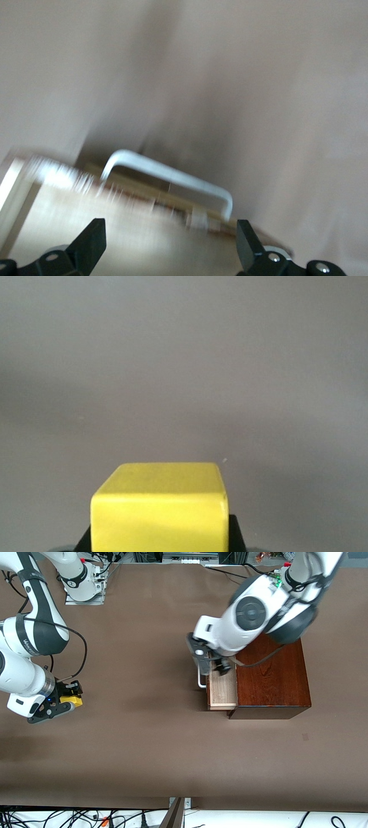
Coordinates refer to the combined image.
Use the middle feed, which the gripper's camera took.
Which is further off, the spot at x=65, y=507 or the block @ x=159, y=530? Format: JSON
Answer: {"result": "spot at x=65, y=507"}
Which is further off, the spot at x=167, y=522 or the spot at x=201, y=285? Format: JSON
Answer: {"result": "spot at x=201, y=285"}
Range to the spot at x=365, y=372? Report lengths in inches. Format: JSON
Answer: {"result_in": 13.8}
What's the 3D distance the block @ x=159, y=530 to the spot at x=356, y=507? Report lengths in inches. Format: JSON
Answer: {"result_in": 13.7}
